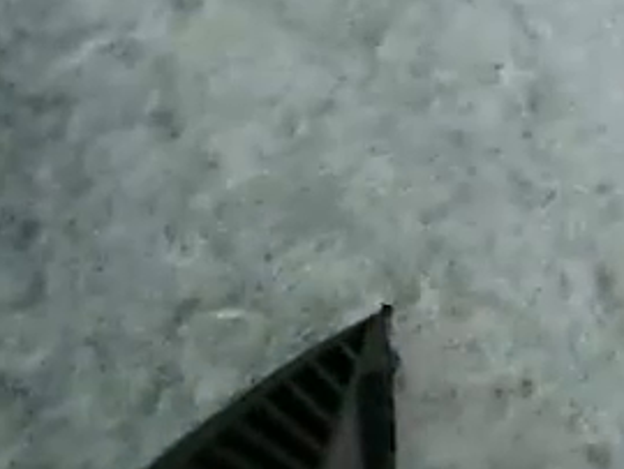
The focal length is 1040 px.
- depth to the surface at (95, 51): 24.1 centimetres
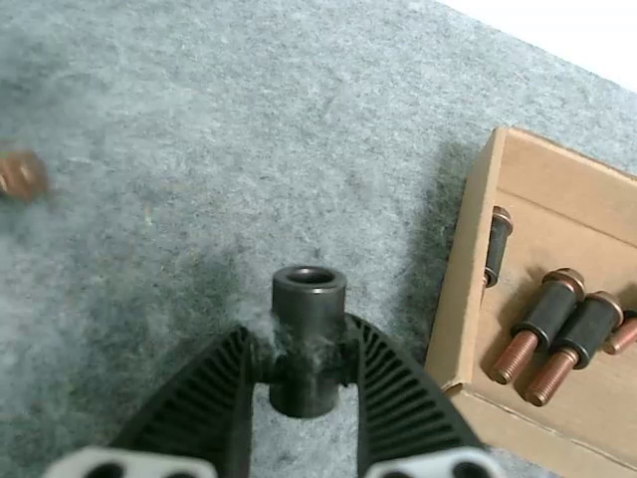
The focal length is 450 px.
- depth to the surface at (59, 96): 23.5 centimetres
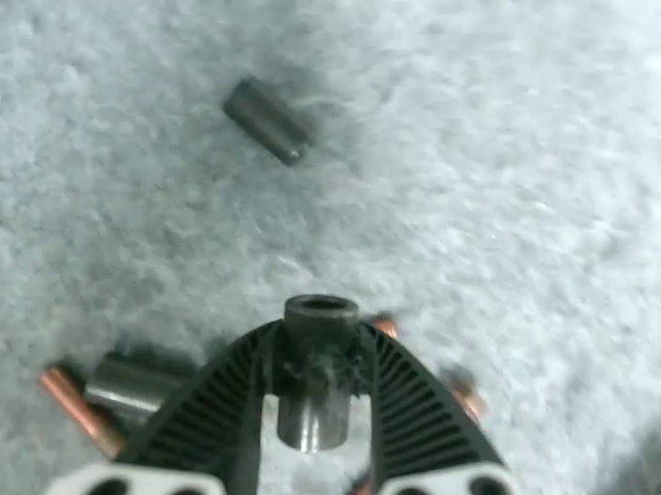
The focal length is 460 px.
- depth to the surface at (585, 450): 19.9 centimetres
